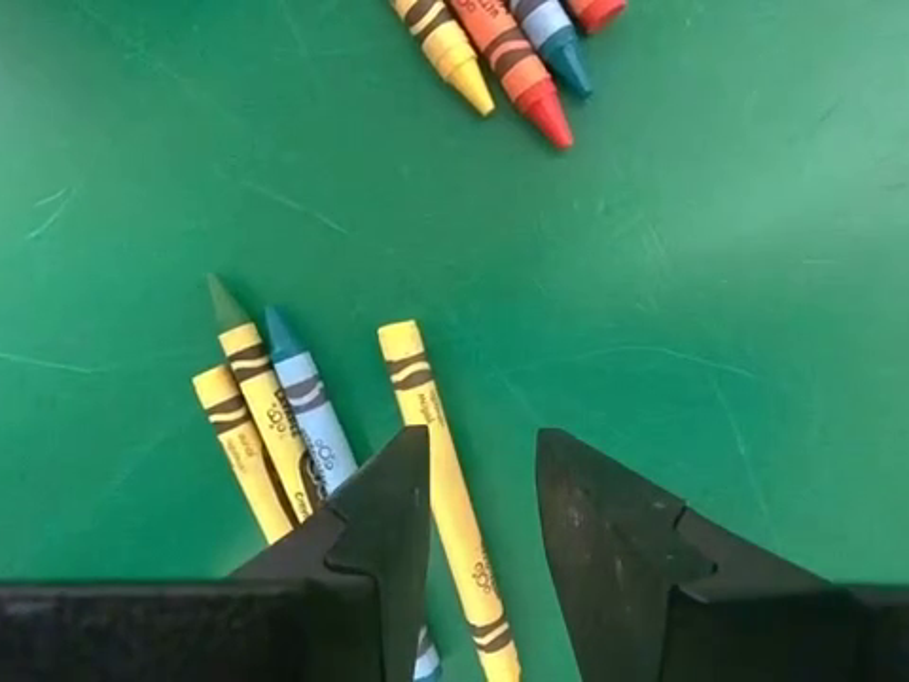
- To slide the blue crayon at column 296, row 368 toward the centre of the photo, which side of it should you push on, right or left?
- Left
- Scanning the photo from its left edge to its right, does the centre come after or before the blue crayon at column 296, row 368?
- After
